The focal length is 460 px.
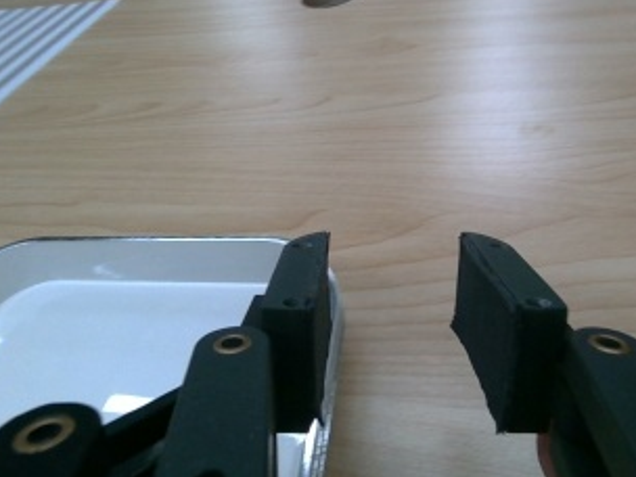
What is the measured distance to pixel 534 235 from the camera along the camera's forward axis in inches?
7.00

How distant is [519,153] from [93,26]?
410mm

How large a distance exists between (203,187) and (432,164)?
0.383 feet

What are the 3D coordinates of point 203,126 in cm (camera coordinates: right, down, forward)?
(-6.8, -6.8, 28.2)

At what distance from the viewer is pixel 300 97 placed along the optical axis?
285 millimetres

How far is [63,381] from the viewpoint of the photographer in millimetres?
172

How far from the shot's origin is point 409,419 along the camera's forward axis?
14.1 centimetres

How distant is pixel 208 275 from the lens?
0.611ft

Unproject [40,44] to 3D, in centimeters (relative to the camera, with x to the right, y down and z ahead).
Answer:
(-24.7, -17.4, 43.0)

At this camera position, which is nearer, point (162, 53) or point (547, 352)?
point (547, 352)

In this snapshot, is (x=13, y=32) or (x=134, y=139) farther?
(x=13, y=32)

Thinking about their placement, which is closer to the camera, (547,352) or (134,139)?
(547,352)

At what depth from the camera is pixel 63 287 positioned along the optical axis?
0.665ft

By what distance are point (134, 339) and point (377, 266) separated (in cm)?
9.7

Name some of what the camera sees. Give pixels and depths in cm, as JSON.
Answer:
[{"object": "tray", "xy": [103, 306], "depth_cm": 19.2}]

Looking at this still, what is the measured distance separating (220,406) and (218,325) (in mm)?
119

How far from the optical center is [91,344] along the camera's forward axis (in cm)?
18.1

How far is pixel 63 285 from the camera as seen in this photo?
0.203 metres
